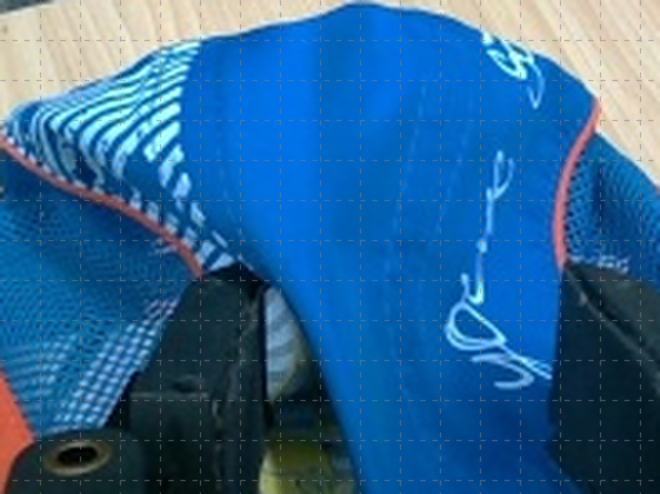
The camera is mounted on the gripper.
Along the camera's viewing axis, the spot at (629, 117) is 450mm out.
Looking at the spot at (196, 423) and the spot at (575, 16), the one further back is the spot at (575, 16).
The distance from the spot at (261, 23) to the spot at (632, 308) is 409mm.
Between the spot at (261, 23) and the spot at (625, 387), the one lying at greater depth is the spot at (261, 23).
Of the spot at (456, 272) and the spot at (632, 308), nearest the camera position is the spot at (632, 308).
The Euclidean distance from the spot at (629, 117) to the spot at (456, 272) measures 368mm.
